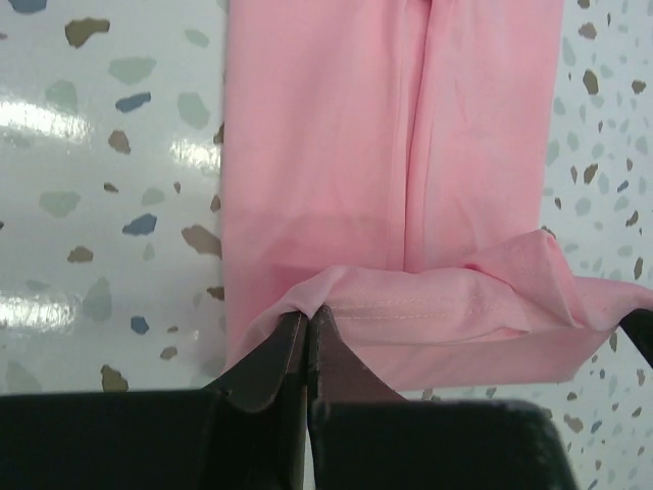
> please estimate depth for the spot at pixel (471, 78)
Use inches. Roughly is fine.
10 in.
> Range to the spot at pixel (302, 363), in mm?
92 mm.
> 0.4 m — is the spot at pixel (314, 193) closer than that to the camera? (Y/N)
Y.
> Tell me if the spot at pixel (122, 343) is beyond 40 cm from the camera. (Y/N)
N.
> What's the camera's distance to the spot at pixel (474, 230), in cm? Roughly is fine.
26 cm.
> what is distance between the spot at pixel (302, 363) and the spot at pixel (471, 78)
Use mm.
236 mm.
